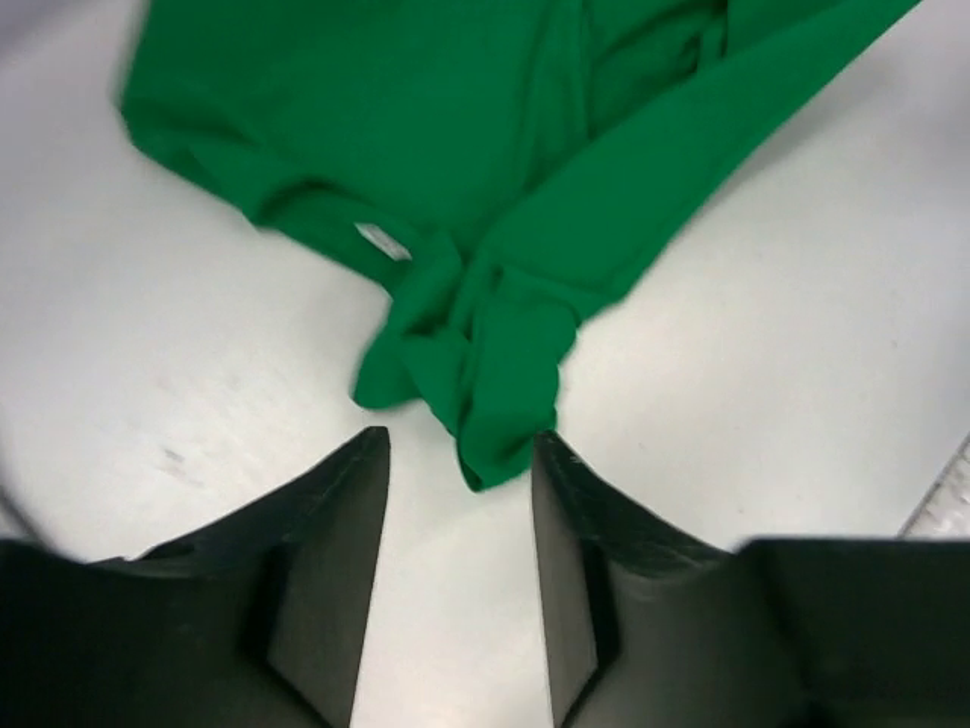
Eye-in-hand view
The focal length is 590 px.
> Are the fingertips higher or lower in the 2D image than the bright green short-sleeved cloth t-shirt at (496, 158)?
lower
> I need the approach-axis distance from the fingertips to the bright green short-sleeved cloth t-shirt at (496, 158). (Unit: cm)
32.9 centimetres
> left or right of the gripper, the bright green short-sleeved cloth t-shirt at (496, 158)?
right
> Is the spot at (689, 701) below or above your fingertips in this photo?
below
